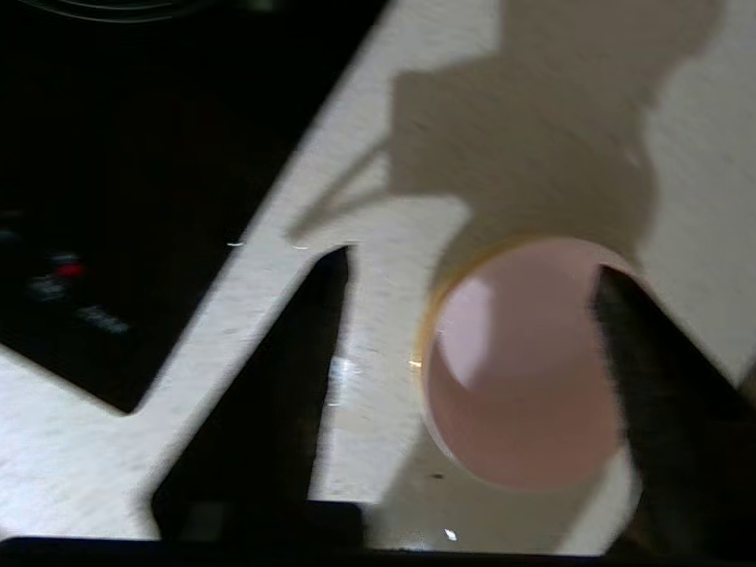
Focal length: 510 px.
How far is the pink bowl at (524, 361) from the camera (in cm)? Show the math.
Physical span ≈ 14.5 cm
Endpoints: (517, 489), (531, 241)
Apparent span = sqrt((531 - 517)^2 + (489 - 241)^2) = 248 px
Depth = focal length * physical span / apparent span = 510 * 14.5 / 248 = 29.8 cm
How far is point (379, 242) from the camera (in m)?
0.279
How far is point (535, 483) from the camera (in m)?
0.303
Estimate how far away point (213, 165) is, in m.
0.261
